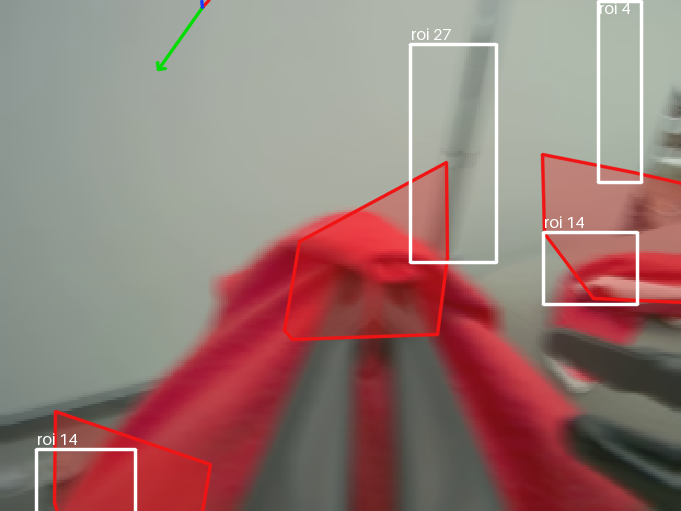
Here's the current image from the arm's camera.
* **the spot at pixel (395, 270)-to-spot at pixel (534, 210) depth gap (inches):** 36.0
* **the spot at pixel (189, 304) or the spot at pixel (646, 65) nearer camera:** spot at pixel (189, 304)
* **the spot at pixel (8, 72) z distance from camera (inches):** 15.2
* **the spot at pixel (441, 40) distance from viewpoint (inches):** 24.8
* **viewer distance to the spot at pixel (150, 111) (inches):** 18.6
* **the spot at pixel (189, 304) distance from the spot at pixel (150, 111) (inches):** 12.5
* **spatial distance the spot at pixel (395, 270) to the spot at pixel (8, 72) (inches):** 21.1
